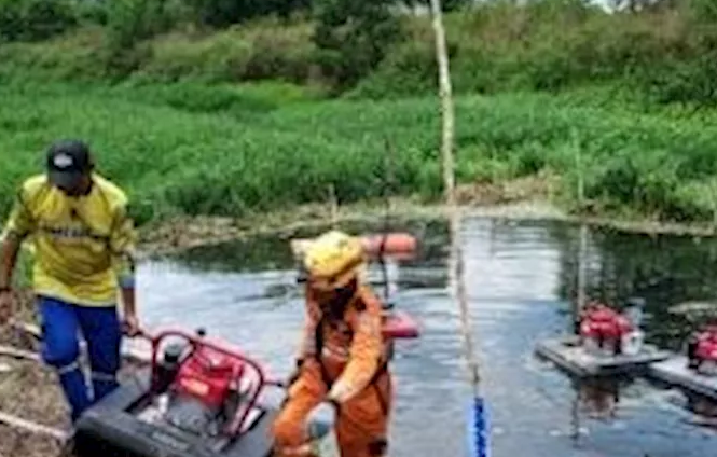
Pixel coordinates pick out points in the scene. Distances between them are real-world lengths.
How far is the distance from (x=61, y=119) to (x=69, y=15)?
40556mm

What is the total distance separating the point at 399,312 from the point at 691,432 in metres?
4.07

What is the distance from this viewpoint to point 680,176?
2007 cm

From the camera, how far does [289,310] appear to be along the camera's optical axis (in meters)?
14.0

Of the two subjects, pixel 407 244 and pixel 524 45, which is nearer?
pixel 407 244

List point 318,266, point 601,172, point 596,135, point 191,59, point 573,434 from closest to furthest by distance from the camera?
point 318,266 → point 573,434 → point 601,172 → point 596,135 → point 191,59

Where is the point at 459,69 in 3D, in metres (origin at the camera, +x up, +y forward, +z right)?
(4.10, 36.97, 2.61)

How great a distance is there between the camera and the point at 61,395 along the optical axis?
28.3 feet

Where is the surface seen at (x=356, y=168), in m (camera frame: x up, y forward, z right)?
(0.90, 21.47, -0.03)

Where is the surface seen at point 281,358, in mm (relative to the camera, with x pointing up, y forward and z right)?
(-1073, 11827, -632)

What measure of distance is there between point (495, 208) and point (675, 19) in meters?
13.2

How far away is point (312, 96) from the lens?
130ft

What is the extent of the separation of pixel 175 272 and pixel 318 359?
10.1m

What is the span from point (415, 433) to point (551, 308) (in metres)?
4.56

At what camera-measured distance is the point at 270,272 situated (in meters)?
16.4

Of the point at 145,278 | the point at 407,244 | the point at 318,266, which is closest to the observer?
the point at 318,266

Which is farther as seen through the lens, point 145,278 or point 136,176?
point 136,176

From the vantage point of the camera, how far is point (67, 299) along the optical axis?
7492mm

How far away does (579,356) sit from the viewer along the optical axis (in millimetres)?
11165

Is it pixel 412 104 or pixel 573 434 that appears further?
pixel 412 104

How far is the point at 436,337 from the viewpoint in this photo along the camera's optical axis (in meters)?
12.5

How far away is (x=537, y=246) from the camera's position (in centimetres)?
1745

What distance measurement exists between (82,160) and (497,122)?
63.8 ft
